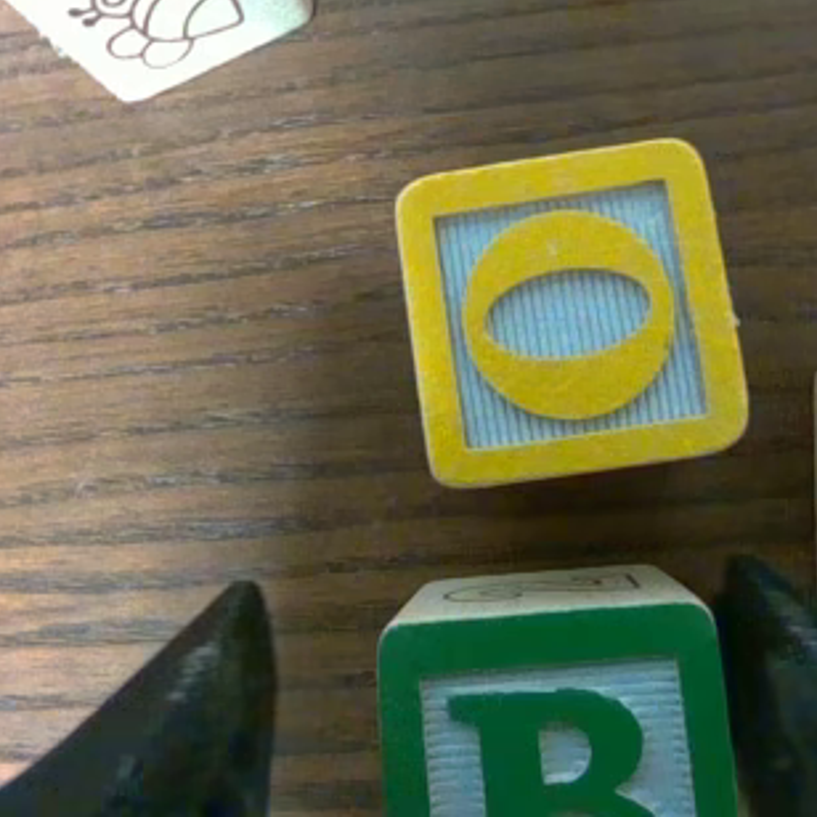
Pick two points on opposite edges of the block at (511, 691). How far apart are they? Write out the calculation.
Real size ≈ 3.0 cm
Opposite edges: (380, 691), (722, 691)
Apparent size = 722 - 380 = 342 px
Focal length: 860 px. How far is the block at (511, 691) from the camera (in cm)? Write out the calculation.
Distance = focal length · real size / apparent size = 860 · 3.0 / 342 = 7.5 cm
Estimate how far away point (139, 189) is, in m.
0.117
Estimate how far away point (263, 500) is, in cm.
10.9
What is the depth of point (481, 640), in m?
0.076
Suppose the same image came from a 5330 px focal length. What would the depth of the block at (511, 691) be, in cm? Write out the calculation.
Distance = focal length · real size / apparent size = 5330 · 3.0 / 342 = 46.8 cm
